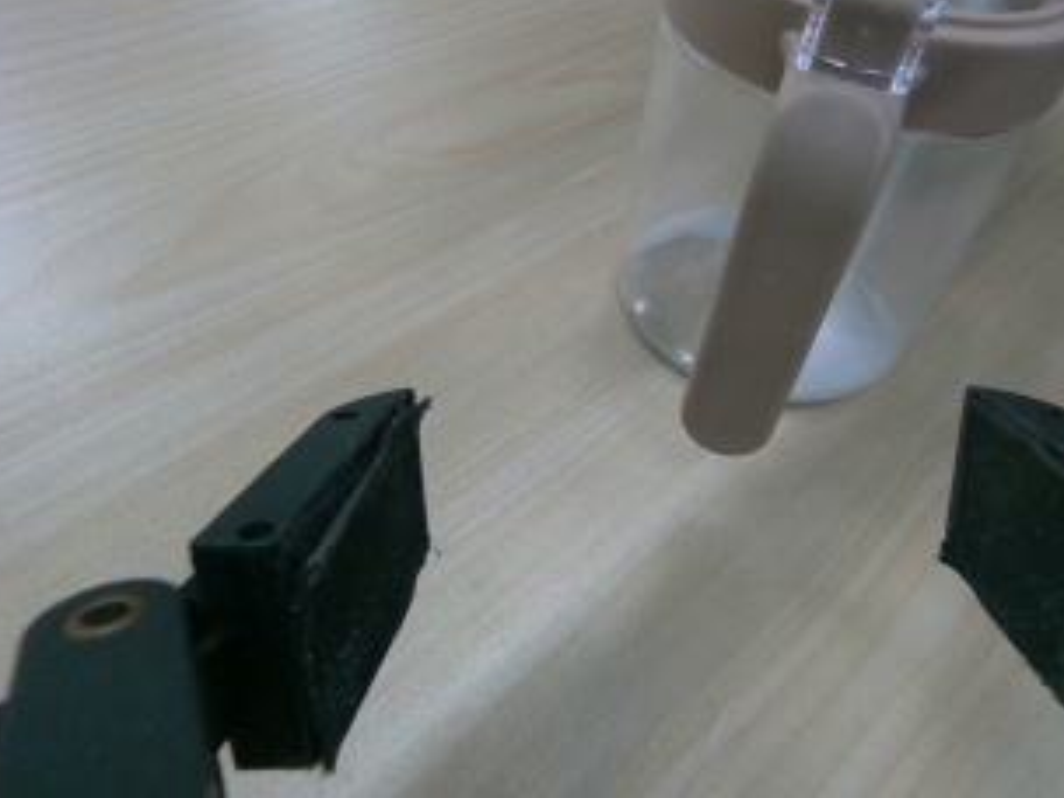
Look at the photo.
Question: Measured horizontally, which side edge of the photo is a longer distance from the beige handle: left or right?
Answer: Left.

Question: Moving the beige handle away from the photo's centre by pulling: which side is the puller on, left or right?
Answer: Right.

